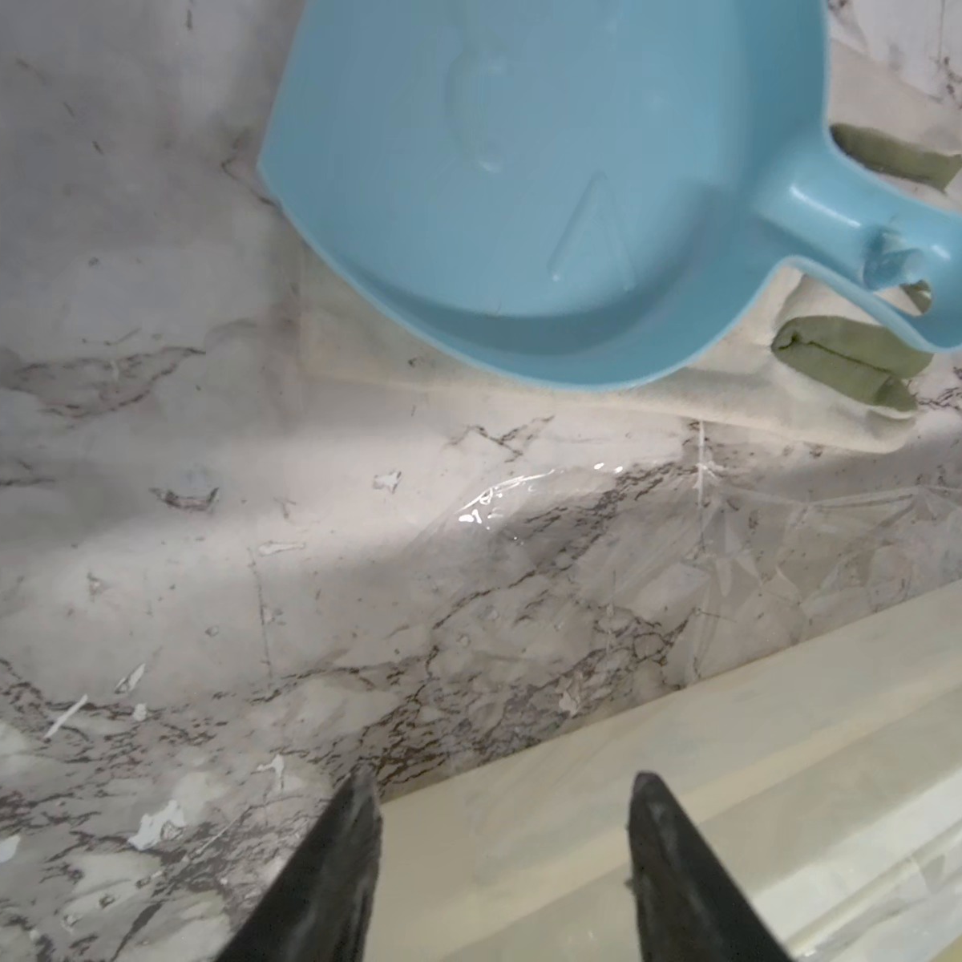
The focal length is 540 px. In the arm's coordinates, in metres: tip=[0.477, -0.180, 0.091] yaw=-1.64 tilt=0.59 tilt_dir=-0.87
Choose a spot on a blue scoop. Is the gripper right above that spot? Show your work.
Blue scoop: pixel (560, 175)
Spot straight below the gripper: (392, 658)
Gap right in the image ≈ 0.044 m
Gap up in the image ≈ 0.128 m
Image right, in the arm's axes = (cos(yaw), sin(yaw)) = (cos(-1.64), sin(-1.64)) = (-0.069, -0.998)
Image up, in the arm's axes = (-sin(yaw), cos(yaw)) = (0.998, -0.069)
Move = gap right * image right + gap up * image up = 0.044 * (-0.069, -0.998) + 0.128 * (0.998, -0.069) = (0.125, -0.053) m
Target = tip + move = (0.477, -0.180) + (0.125, -0.053) = (0.602, -0.233) m
Distance to move = sqrt(0.125^2 + (-0.053)^2) = 0.136 m
Lined up (within 0.02 m)? 0.136 >= 0.02, so no
